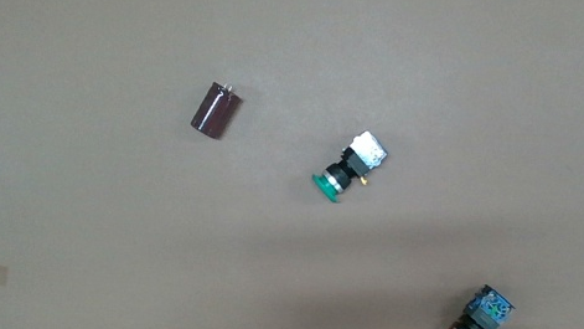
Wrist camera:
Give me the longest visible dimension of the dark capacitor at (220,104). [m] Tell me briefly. Probably 0.053 m.
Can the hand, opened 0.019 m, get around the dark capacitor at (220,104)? no
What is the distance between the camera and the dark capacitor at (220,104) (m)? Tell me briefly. The depth is 0.490 m.
